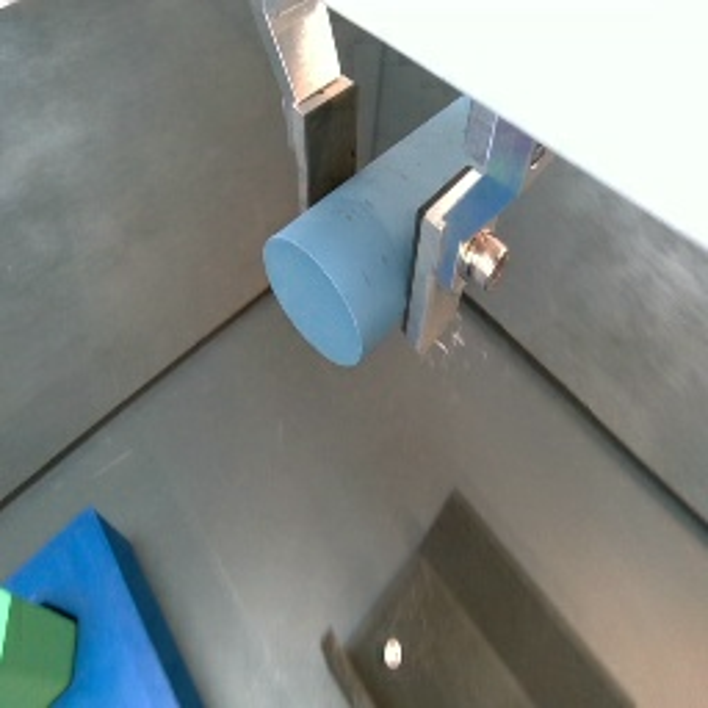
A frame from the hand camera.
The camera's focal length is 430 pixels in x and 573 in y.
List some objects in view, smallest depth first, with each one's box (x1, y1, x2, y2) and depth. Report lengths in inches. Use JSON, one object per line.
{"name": "metal bracket", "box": [404, 102, 550, 354], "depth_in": 4.4}
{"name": "metal bracket", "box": [252, 0, 357, 210], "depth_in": 5.2}
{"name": "green block", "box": [0, 589, 77, 708], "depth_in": 7.7}
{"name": "blue block", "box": [6, 509, 202, 708], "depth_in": 8.5}

